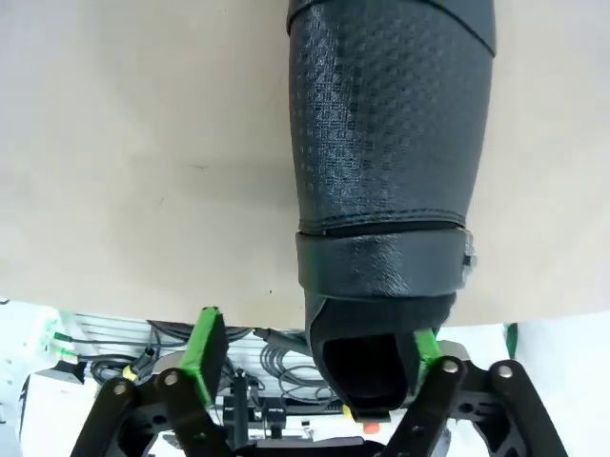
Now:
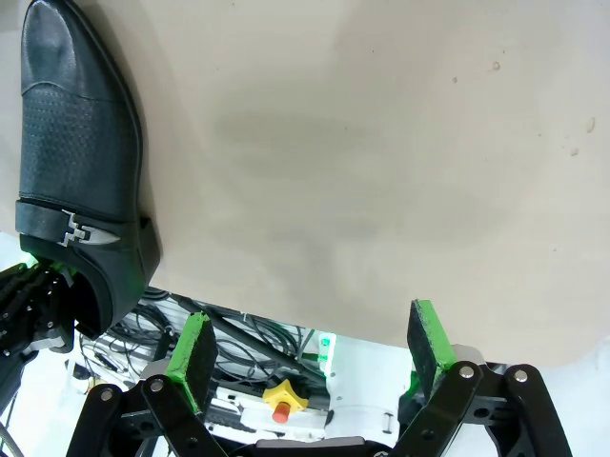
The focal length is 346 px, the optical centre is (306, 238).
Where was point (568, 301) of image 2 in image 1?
out of view
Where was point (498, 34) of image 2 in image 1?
out of view
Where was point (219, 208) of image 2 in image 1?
[493, 213]
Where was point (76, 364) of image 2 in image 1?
hidden
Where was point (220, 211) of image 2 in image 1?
[492, 216]
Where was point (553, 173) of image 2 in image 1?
out of view
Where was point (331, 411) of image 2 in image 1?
hidden
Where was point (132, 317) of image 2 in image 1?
hidden
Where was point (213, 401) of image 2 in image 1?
[281, 432]
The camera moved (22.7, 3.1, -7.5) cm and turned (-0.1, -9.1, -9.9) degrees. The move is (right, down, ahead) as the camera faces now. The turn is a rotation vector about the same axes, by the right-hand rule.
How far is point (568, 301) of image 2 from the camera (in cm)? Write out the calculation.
Match in image 1: out of view, so can't triangulate
Estimated depth ≈ 26.2 cm
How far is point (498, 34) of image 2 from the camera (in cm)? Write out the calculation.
Match in image 1: out of view, so can't triangulate
Estimated depth ≈ 14.0 cm
